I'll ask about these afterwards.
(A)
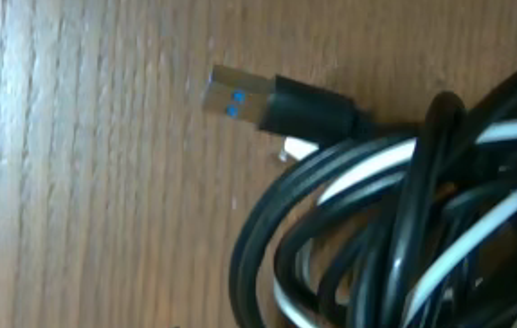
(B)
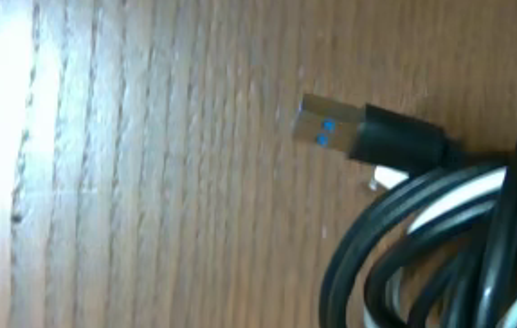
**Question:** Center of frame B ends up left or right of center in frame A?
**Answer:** Left

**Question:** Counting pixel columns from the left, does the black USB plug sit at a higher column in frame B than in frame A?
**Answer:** Yes

